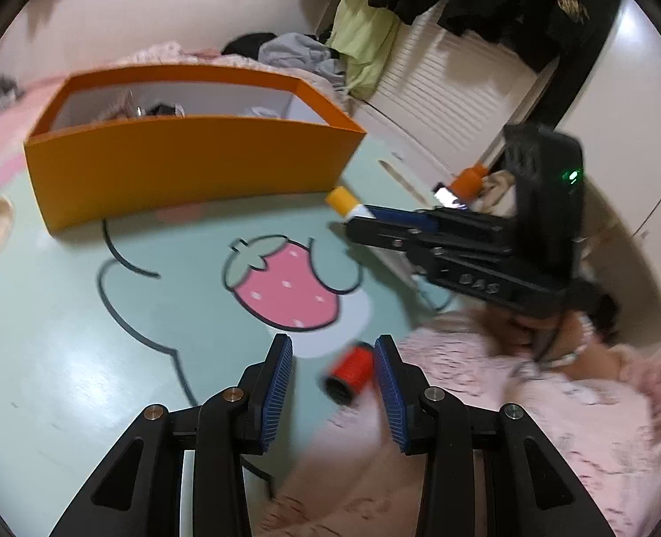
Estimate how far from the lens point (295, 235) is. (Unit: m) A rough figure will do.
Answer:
0.20m.
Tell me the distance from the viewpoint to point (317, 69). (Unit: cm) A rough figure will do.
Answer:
96cm.
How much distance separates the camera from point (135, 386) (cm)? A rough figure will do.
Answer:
9cm.
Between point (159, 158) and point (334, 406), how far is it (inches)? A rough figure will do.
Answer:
6in.
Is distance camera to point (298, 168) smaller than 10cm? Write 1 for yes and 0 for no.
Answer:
0
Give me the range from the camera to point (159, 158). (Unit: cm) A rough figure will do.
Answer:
12cm.
